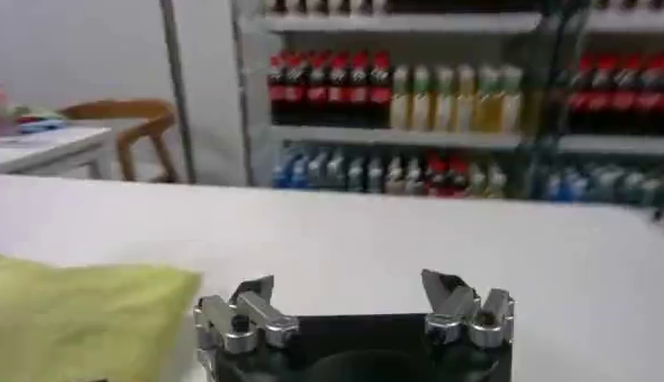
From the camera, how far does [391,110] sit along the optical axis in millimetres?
1275

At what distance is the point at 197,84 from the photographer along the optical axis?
1958 millimetres

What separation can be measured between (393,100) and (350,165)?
0.307 m

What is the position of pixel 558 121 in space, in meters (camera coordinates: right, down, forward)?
(0.676, -0.207, 1.098)

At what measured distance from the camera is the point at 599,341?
1.005 ft

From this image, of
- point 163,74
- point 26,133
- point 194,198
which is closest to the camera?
point 194,198

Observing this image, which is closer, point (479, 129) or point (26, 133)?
point (26, 133)

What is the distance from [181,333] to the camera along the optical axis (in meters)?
0.328

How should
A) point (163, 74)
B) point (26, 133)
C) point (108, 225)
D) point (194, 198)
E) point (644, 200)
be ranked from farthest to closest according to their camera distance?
point (163, 74), point (644, 200), point (26, 133), point (194, 198), point (108, 225)

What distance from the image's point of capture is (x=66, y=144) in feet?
3.139

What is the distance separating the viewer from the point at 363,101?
1278 mm

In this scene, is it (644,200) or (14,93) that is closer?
(644,200)

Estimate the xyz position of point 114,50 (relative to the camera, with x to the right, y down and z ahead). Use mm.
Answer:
(-1127, -727, 1978)

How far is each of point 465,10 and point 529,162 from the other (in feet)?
1.689

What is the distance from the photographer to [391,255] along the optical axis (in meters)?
0.439

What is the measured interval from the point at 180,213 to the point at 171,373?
1.021 feet

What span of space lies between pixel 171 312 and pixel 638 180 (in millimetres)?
1478

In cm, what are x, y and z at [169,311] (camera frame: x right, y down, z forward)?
(-15.1, 11.2, 34.7)

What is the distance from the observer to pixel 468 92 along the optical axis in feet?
3.982

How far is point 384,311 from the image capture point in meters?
0.350

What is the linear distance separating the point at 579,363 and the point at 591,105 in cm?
114.3

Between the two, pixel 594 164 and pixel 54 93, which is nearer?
pixel 594 164

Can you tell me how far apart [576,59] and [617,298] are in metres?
0.917
